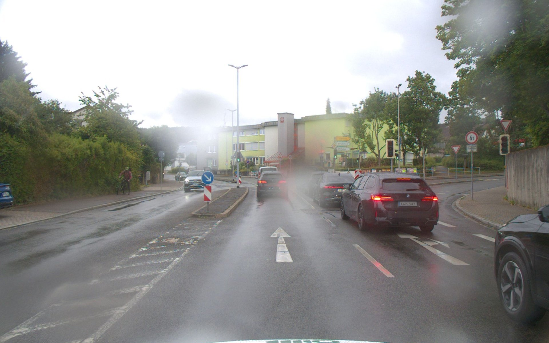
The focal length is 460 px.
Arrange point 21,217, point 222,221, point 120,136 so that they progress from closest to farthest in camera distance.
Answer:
point 222,221
point 21,217
point 120,136

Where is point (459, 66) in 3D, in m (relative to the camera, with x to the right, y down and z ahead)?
(8.70, -4.70, 22.27)

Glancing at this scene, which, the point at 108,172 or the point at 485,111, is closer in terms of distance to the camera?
the point at 485,111

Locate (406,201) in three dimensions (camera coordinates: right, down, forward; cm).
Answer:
(311, 76, 1123)

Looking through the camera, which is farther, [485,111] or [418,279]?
[485,111]

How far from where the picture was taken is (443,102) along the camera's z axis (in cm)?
6707

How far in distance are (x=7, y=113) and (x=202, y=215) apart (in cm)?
998

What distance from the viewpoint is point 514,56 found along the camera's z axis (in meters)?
16.2

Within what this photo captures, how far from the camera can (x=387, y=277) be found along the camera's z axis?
11.0 m

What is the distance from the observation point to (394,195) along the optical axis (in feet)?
36.9

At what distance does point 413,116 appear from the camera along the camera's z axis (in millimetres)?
66030

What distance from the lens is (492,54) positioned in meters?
16.0

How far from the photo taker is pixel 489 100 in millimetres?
23178

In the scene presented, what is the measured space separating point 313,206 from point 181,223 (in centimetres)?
782

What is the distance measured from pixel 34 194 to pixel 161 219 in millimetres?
8608

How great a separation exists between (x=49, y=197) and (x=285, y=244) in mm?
16654

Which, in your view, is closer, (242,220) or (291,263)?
(291,263)

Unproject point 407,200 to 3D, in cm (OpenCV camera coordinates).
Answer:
(315, 75, 1128)

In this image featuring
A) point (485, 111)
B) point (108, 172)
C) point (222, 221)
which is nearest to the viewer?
point (222, 221)

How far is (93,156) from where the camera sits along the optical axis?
26807 millimetres

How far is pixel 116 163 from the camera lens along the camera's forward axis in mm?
31555

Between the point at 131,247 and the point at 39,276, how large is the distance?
8.51ft

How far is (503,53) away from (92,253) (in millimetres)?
14377
